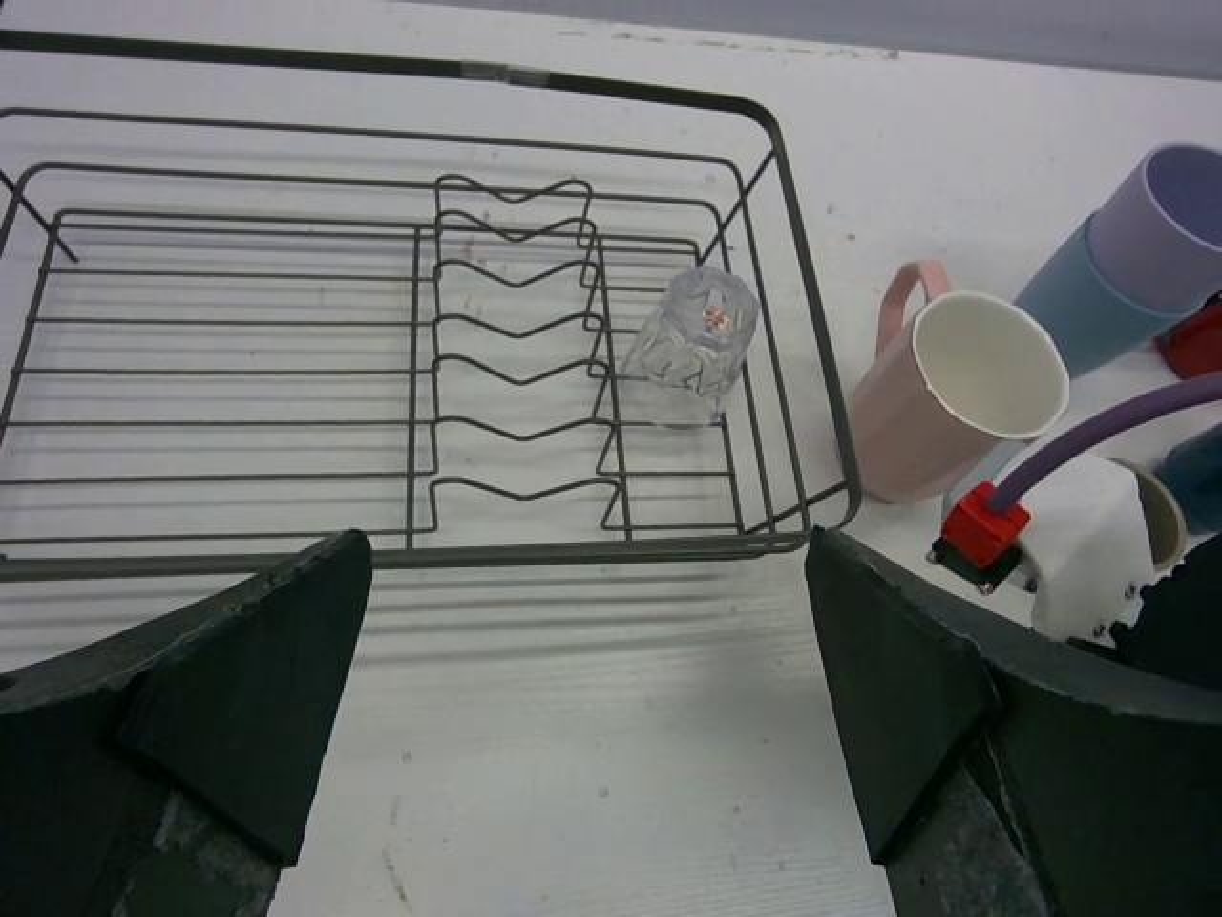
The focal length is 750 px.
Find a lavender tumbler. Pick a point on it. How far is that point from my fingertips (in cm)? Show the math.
Where the fingertips would meet: at (581, 587), depth ≈ 14.8 cm
Lavender tumbler: at (1156, 234), depth ≈ 37.0 cm
Ahead = object depth - fingertip depth = 37.0 - 14.8 = 22.2 cm
Right of the fingertips ≈ 27.6 cm
Down from the fingertips ≈ -14.0 cm
Straight-line distance = sqrt(ahead^2 + right^2 + down^2) = sqrt(22.2^2 + 27.6^2 + (-14.0)^2) = 38.1 cm
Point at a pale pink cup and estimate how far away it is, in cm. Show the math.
Pixel: (969, 377)
Edges: (886, 502), (1003, 303)
Apparent size = sqrt((1003 - 886)^2 + (502 - 303)^2) = 231 px
Physical size ≈ 12.2 cm
Distance = focal length * physical size / apparent size = 750 * 12.2 / 231 = 39.6 cm
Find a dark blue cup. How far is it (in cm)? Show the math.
Pixel: (1190, 469)
Edges: (1188, 440), (1188, 528)
Apparent size = 528 - 440 = 88 px
Physical size ≈ 5.5 cm
Distance = focal length * physical size / apparent size = 750 * 5.5 / 88 = 46.9 cm
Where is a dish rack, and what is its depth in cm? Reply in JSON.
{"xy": [294, 329], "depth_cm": 42.2}
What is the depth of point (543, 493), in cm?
40.5
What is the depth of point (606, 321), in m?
0.457
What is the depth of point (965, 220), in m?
0.556
